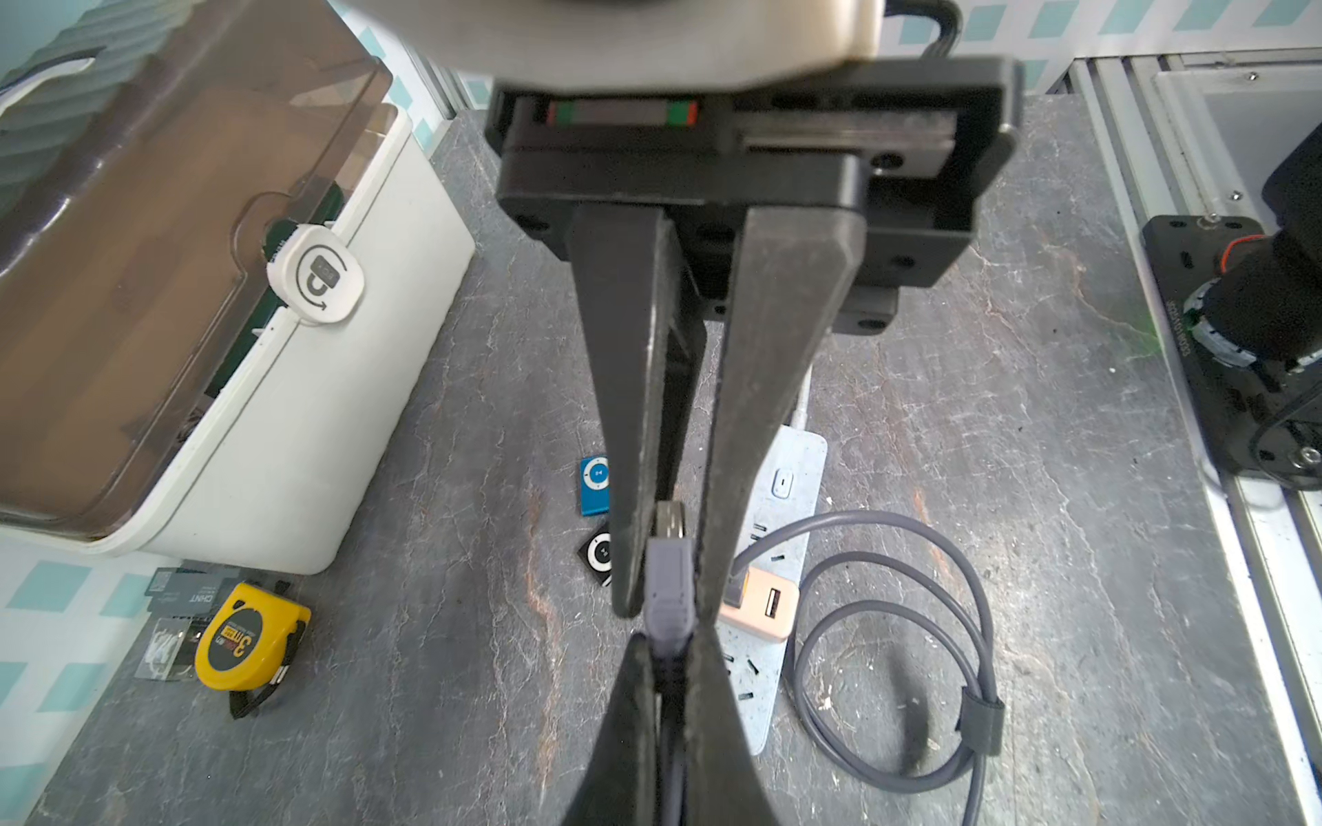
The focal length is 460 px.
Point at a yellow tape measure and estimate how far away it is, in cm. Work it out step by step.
Location: (255, 632)
Edge pixels: (205, 631), (286, 670)
Size in pixels = √((286 - 205)² + (670 - 631)²) = 90 px
Real size ≈ 6.1 cm
Distance = focal length × real size / size in pixels = 460 × 6.1 / 90 = 31.2 cm
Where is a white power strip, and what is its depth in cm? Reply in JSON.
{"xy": [787, 486], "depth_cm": 29.2}
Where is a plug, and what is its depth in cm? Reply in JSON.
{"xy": [764, 612], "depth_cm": 22.2}
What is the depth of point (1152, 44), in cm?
45.1
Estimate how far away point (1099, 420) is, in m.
0.310
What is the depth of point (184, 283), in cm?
23.7
